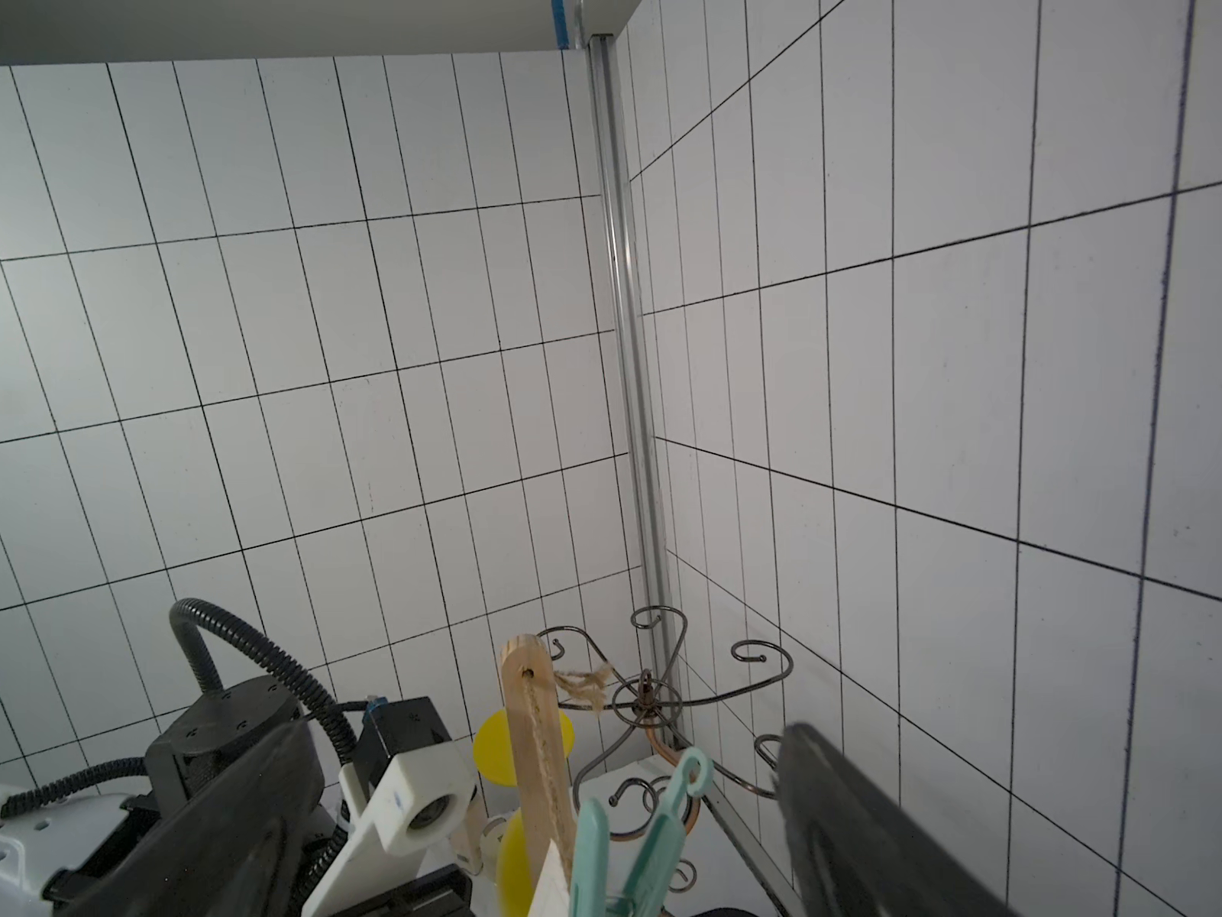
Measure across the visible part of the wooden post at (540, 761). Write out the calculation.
Physical size ≈ 10.8 cm
Opposite edges: (521, 635), (552, 840)
Apparent size = sqrt((552 - 521)^2 + (840 - 635)^2) = 207 px
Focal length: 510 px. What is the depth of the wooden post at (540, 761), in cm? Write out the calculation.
Distance from the camera = focal length * physical size / apparent size = 510 * 10.8 / 207 = 26.6 cm
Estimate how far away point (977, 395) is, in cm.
30.4
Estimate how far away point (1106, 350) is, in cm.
24.3
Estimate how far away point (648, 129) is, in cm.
60.9
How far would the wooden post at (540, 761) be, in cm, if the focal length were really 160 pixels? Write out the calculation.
Distance from the camera = focal length * physical size / apparent size = 160 * 10.8 / 207 = 8.3 cm
